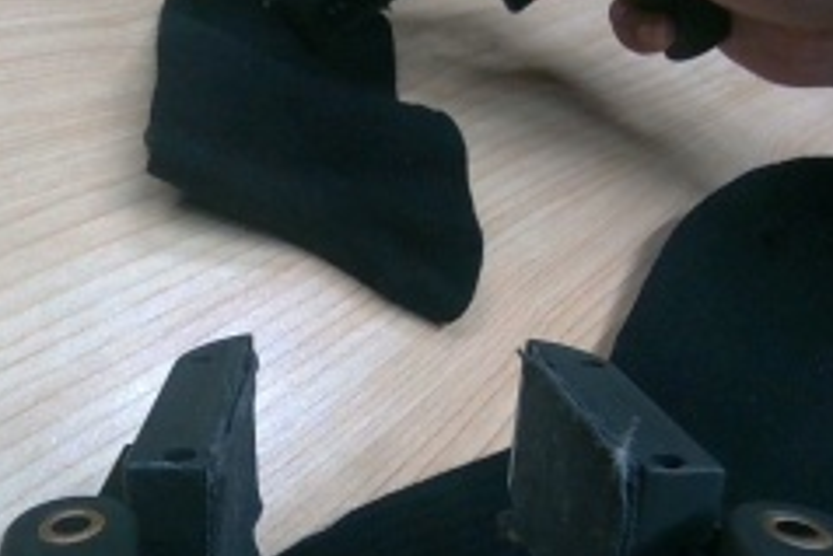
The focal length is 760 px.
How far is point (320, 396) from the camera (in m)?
0.18
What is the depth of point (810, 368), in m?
0.22
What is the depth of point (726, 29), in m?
0.26
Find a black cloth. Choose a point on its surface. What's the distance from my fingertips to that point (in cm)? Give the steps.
Where the fingertips would meet: pixel (387, 421), depth: about 11.2 cm
Black cloth: pixel (288, 145), depth: about 22.0 cm
Forward = object depth - fingertip depth = 22.0 - 11.2 = 10.8 cm
Right of the fingertips: about -1.8 cm
Down from the fingertips: about -7.4 cm
Straight-line distance = sqrt(forward^2 + right^2 + down^2) = sqrt(10.8^2 + (-1.8)^2 + (-7.4)^2) = 13.2 cm
